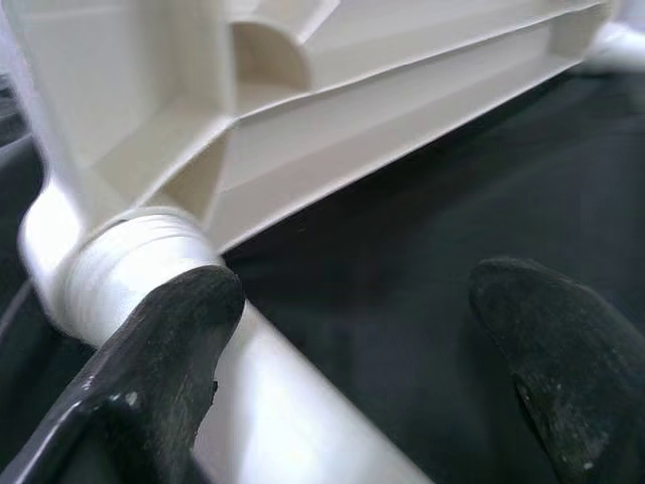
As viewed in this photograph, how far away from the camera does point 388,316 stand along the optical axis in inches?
6.40

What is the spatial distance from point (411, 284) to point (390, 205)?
0.195 ft

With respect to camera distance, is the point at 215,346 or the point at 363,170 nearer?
the point at 215,346

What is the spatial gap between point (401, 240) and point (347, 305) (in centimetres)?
5.1

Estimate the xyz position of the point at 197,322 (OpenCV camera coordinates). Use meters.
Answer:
(-0.023, 0.016, 0.075)

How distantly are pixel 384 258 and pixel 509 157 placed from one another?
0.13m

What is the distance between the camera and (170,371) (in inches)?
2.58

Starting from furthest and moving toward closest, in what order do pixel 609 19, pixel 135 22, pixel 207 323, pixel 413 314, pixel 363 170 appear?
pixel 609 19, pixel 363 170, pixel 413 314, pixel 135 22, pixel 207 323

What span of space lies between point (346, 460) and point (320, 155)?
0.16 meters

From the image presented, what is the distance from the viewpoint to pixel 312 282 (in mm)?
179

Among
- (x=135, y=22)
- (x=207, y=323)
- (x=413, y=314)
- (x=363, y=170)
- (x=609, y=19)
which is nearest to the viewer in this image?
(x=207, y=323)

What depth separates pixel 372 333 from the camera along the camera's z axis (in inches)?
6.15

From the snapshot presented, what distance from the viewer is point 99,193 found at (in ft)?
0.38

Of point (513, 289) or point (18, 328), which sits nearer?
point (513, 289)

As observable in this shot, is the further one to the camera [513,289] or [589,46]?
[589,46]

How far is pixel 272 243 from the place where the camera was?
0.20m

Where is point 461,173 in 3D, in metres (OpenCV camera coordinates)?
(0.084, -0.037, 0.248)

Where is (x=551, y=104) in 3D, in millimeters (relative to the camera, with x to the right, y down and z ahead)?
(189, -107, 334)

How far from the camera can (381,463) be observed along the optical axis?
3.36 inches

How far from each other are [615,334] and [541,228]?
16.0 cm

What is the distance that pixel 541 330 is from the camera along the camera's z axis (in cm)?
7.3

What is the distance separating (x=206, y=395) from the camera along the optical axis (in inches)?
3.07

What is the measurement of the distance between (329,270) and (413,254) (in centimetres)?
4.1
